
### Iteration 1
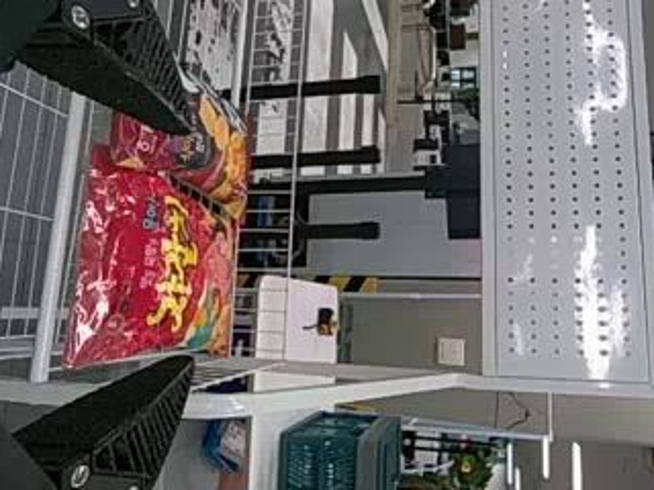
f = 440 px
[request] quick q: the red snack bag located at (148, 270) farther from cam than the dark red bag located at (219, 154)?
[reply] no
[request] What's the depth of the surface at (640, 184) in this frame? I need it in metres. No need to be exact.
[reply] 0.47
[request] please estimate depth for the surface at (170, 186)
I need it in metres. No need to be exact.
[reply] 0.44
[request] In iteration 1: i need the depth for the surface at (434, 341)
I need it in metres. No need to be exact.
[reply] 2.03

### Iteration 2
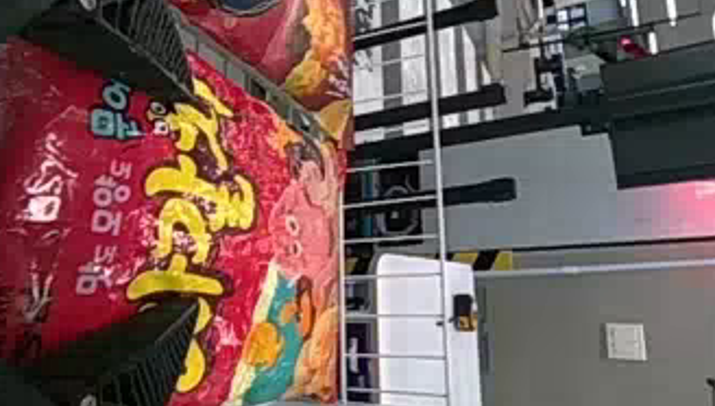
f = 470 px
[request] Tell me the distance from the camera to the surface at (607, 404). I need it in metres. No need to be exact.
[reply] 1.59
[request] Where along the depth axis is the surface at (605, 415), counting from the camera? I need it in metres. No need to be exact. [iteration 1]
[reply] 1.71
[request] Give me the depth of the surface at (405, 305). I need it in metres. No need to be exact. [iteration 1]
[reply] 2.11
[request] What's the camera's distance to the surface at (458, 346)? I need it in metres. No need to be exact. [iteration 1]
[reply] 1.97
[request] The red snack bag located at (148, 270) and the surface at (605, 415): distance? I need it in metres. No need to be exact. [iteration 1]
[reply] 1.97
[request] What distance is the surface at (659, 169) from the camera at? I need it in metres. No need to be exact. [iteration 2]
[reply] 1.12
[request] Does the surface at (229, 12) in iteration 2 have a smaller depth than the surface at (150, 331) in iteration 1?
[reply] yes
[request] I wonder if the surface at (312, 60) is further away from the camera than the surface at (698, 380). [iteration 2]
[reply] no
